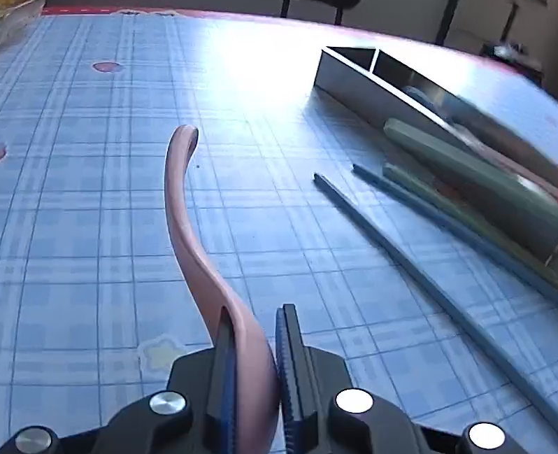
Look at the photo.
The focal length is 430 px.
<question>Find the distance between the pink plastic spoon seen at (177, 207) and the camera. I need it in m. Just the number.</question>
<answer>0.14</answer>
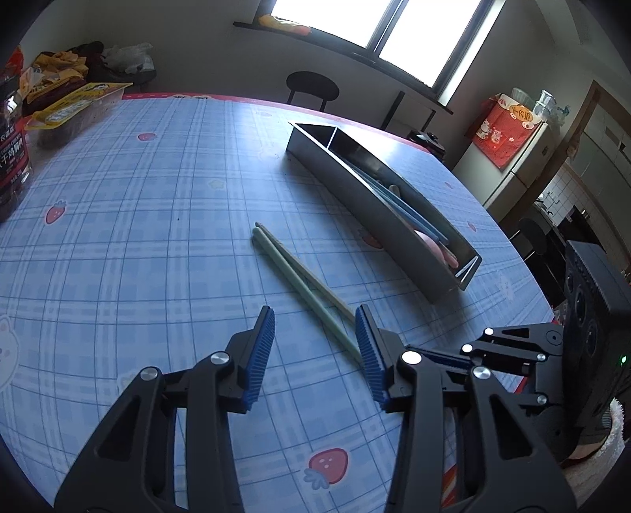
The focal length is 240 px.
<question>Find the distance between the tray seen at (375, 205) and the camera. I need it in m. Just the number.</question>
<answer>0.24</answer>
